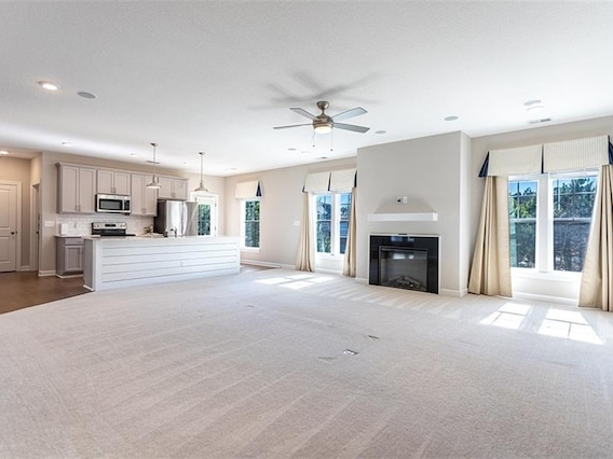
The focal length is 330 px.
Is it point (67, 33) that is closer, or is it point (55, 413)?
point (55, 413)

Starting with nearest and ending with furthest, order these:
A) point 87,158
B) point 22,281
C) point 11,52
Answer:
point 11,52 → point 22,281 → point 87,158

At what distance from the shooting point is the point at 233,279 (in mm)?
7171

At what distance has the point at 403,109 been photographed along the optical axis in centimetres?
467

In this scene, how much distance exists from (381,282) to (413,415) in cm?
459

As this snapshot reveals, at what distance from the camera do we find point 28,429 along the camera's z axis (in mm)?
1881

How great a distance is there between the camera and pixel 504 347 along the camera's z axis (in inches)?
132

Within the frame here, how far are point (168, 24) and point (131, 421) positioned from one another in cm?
299

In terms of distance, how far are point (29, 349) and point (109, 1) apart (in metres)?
3.14

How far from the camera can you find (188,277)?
7.22m

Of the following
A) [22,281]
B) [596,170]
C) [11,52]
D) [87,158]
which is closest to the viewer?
[11,52]

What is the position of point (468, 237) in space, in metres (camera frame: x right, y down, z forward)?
(2.97, 0.15, 6.04)

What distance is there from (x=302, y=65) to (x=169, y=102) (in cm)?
211

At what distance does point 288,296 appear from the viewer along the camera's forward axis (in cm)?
549

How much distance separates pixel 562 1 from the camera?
2452mm

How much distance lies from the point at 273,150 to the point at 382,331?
4.77 metres

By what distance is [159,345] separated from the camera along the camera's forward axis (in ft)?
10.6

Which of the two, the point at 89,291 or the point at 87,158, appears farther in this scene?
the point at 87,158

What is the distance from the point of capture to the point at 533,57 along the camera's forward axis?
10.7 ft

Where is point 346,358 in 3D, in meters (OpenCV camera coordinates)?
(0.37, 1.19, 3.03)

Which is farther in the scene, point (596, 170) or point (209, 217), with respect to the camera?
point (209, 217)

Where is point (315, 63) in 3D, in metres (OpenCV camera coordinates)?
(0.09, -1.70, 3.33)

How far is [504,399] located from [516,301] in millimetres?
3678
